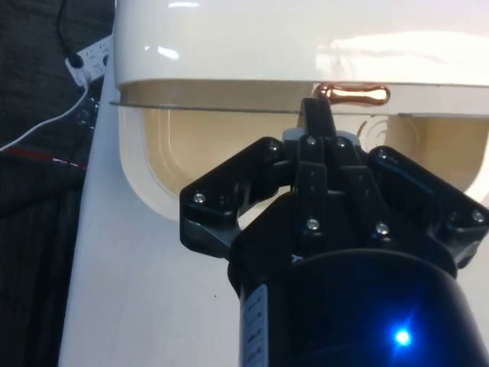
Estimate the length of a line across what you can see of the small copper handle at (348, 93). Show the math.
Actual span ≈ 4.5 cm
Edges: (314, 93), (389, 95)
Span in the image = √((389 - 314)² + (95 - 93)²) = 75 px
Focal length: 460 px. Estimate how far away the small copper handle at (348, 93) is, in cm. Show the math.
Distance from the camera = focal length × actual span / span in the image = 460 × 4.5 / 75 = 27.6 cm
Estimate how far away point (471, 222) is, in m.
0.15
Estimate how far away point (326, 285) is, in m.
0.12
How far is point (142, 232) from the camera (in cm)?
57.8
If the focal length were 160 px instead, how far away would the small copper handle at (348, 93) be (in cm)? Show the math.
Distance from the camera = focal length × actual span / span in the image = 160 × 4.5 / 75 = 9.6 cm
